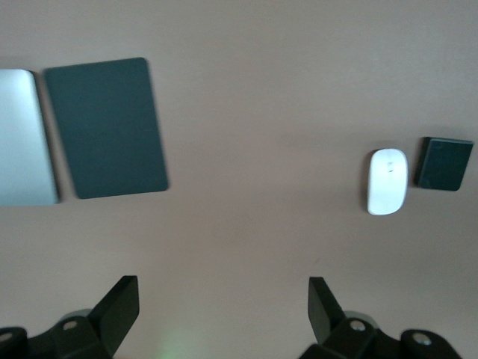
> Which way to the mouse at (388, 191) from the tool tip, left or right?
right
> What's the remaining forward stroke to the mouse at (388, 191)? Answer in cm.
about 30.6cm
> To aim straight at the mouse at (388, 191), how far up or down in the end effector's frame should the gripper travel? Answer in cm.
up: 2.1cm
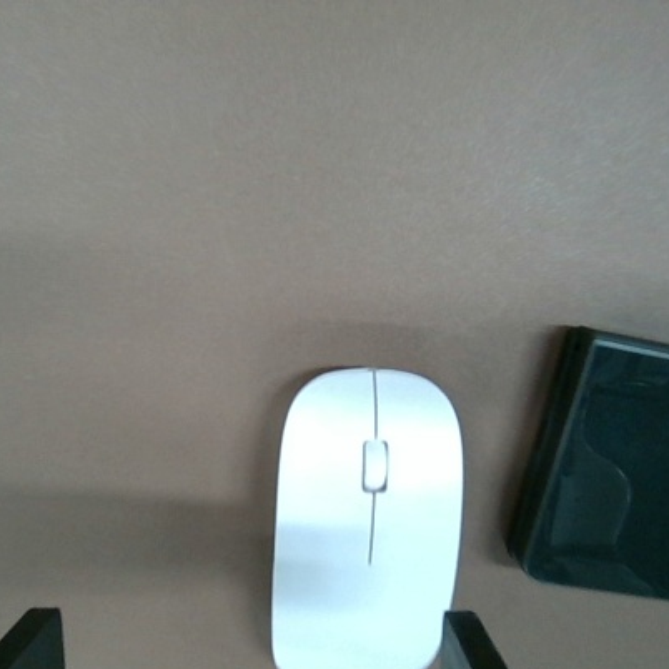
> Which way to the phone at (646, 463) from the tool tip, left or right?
right
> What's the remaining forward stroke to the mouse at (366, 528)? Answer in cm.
about 2.9cm
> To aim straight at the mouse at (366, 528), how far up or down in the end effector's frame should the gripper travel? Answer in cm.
up: 2.4cm
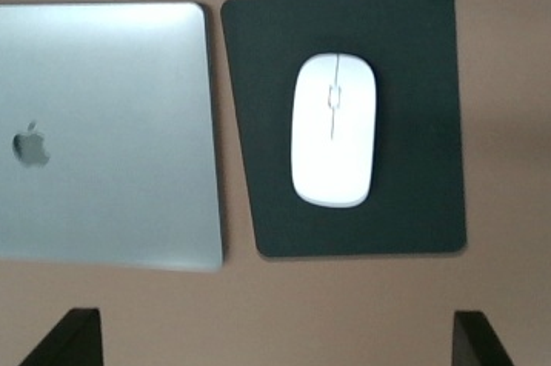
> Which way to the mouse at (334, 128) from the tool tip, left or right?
right
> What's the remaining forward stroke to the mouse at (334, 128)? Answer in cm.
about 26.1cm
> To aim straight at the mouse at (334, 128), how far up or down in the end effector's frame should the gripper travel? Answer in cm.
up: 3.1cm
